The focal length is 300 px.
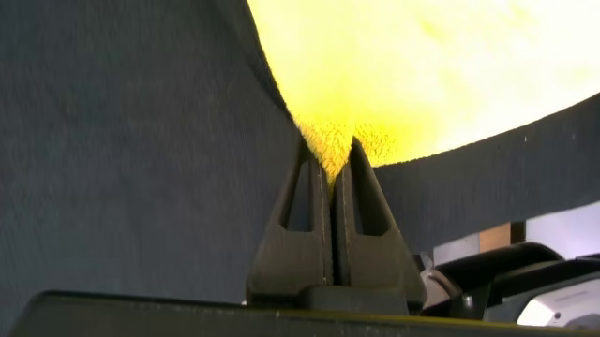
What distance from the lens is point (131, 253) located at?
0.226m

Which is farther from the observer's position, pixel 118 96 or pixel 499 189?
pixel 499 189

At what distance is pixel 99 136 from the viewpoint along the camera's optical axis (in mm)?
206

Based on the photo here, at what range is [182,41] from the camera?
203 millimetres

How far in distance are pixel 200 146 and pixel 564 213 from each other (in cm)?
35.5

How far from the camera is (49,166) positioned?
20.3 cm

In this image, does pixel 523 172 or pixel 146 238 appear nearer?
pixel 146 238

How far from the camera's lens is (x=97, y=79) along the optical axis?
0.651 ft

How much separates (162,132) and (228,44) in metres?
0.077

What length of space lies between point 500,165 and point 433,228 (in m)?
0.084

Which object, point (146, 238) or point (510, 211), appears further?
point (510, 211)

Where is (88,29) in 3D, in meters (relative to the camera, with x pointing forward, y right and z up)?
(0.192, -0.132, 0.088)

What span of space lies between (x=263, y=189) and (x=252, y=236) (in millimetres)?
40

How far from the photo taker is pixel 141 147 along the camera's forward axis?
0.212m

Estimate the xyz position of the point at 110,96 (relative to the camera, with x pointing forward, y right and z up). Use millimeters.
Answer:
(202, -124, 47)

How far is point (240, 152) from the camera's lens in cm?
22.7

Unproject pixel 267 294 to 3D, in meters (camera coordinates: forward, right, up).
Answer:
(0.077, -0.007, -0.033)

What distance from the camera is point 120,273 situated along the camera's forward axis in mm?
228

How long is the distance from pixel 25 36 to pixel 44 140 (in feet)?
0.213

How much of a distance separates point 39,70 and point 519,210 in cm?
40.6

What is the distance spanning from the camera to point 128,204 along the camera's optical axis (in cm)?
21.9
